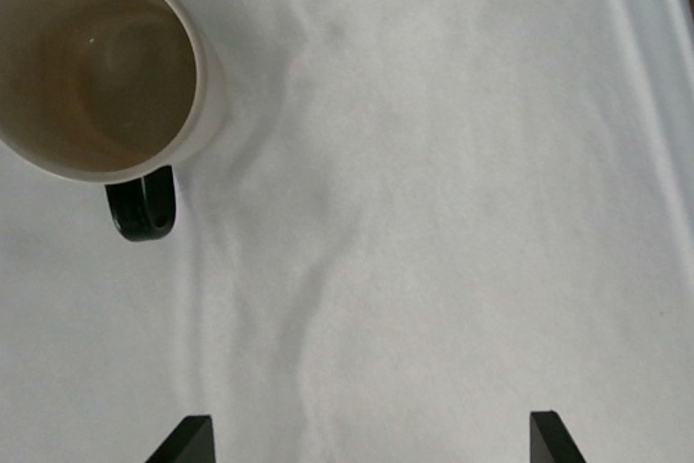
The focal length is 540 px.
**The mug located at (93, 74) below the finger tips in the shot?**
no

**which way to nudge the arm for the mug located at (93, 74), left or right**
left

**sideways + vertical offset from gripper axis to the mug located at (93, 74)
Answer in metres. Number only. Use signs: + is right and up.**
(-0.160, 0.127)

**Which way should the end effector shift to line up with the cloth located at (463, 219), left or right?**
right

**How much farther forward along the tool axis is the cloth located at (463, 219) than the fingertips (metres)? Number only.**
0.188

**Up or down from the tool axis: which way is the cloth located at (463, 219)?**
up

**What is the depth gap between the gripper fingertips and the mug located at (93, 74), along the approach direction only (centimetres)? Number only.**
14.4

